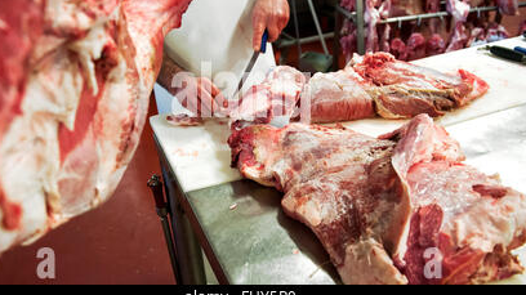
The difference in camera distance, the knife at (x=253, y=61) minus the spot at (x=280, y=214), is 0.48 metres.
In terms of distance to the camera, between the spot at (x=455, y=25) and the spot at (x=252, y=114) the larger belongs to the spot at (x=455, y=25).
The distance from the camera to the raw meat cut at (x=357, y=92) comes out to 1.41 metres.
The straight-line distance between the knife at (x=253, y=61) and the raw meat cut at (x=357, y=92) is 0.35 metres.
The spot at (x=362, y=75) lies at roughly 1.51 metres from the camera.
